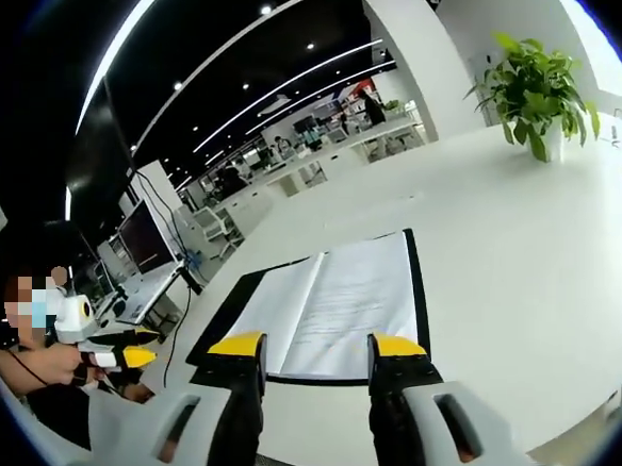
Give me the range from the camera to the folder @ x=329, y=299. Around 36.3 cm.
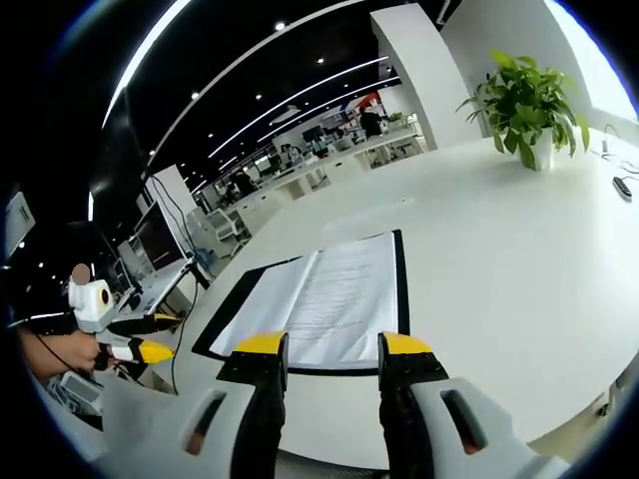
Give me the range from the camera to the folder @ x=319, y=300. Around 35.2 cm.
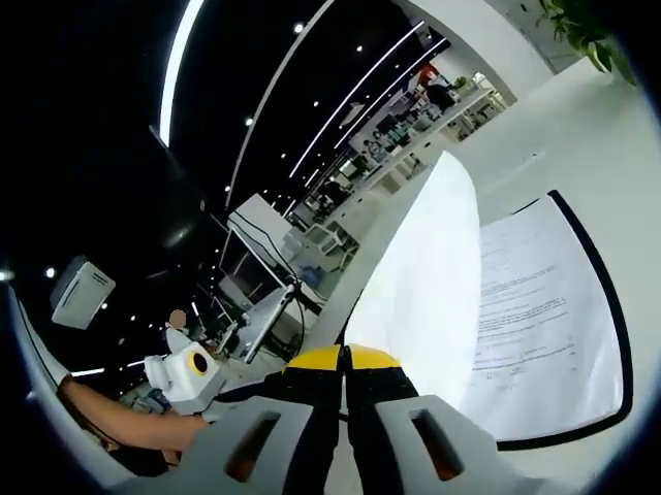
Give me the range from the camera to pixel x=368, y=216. Around 270.1 cm.
